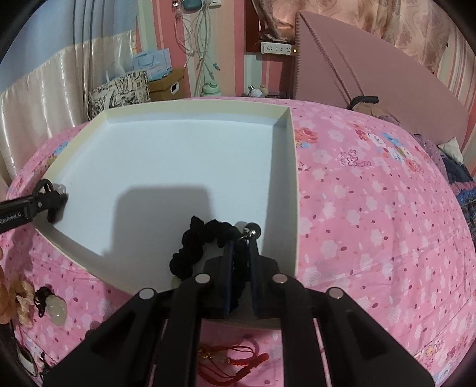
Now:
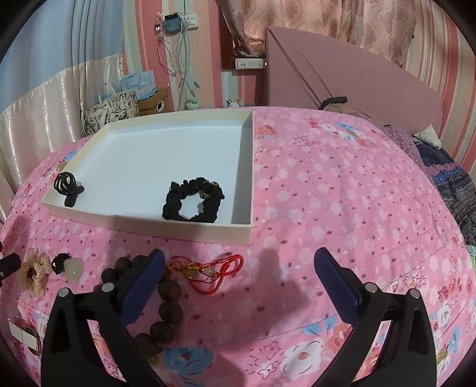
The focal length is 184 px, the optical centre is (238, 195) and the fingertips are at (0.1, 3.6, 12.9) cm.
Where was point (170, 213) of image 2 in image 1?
[180, 268]
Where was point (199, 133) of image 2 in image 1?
[218, 129]
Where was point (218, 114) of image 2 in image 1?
[245, 106]
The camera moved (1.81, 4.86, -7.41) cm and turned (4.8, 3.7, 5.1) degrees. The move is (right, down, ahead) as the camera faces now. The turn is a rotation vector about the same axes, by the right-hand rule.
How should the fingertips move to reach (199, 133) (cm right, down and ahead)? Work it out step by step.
In image 1: (218, 129)
Lens distortion: too large to triangulate
Estimated depth ≈ 31.1 cm
Right of the camera ≈ -7.0 cm
Down from the camera ≈ -11.1 cm
Offset = (right, down, depth) - fingertips = (-7.0, -11.1, 31.1) - (0.1, 3.6, 12.9) = (-7.1, -14.7, 18.2) cm
Between the fingers? no
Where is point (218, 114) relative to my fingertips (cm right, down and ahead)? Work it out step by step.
In image 1: (245, 106)
Lens distortion: too large to triangulate
Estimated depth ≈ 31.0 cm
Right of the camera ≈ -3.6 cm
Down from the camera ≈ -14.7 cm
Offset = (right, down, depth) - fingertips = (-3.6, -14.7, 31.0) - (0.1, 3.6, 12.9) = (-3.7, -18.3, 18.1) cm
Between the fingers? no
